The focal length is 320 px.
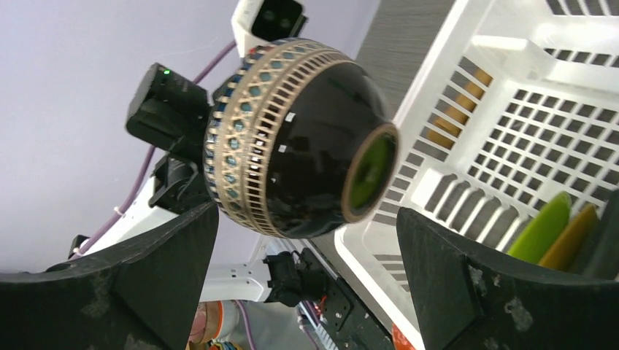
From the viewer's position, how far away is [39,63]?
0.573 metres

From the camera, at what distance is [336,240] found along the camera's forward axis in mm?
461

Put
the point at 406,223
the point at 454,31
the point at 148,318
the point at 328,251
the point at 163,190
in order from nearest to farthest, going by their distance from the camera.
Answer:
1. the point at 148,318
2. the point at 406,223
3. the point at 163,190
4. the point at 454,31
5. the point at 328,251

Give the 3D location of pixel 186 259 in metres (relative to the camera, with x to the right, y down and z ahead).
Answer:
(-0.045, 0.030, 0.114)

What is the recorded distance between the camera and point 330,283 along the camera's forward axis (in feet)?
2.130

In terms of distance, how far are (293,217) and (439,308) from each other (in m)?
0.073

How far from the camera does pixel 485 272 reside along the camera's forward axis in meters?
0.075

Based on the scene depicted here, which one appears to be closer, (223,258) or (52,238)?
(52,238)

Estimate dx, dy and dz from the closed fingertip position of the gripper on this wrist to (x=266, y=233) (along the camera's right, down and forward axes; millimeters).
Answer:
(-20, 13, 15)

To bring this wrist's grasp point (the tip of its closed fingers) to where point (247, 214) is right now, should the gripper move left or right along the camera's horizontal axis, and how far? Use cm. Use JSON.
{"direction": "left", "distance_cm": 2.8}

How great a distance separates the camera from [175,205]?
35.4 centimetres

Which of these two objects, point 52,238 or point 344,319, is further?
point 52,238

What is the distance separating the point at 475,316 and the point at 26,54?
0.775 metres

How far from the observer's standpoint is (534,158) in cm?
39.2

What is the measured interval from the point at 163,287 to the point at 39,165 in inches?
29.29

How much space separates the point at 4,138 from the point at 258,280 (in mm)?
554

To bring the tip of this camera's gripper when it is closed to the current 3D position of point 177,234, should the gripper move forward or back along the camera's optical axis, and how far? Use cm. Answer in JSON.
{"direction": "back", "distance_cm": 4.4}

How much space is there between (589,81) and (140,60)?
2.413 feet

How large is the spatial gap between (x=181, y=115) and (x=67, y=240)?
0.641 metres

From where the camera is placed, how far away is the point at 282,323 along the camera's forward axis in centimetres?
75.9

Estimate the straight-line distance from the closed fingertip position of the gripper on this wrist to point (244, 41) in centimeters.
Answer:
19.1

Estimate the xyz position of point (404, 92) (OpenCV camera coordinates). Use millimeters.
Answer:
(178, -160, 606)

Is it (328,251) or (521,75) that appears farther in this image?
(328,251)

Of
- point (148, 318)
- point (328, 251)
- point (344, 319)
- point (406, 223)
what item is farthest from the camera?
point (328, 251)

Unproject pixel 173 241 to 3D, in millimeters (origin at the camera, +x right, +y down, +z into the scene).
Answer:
(-45, 22, 103)

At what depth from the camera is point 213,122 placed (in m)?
0.143

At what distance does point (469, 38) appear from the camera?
1.278 feet
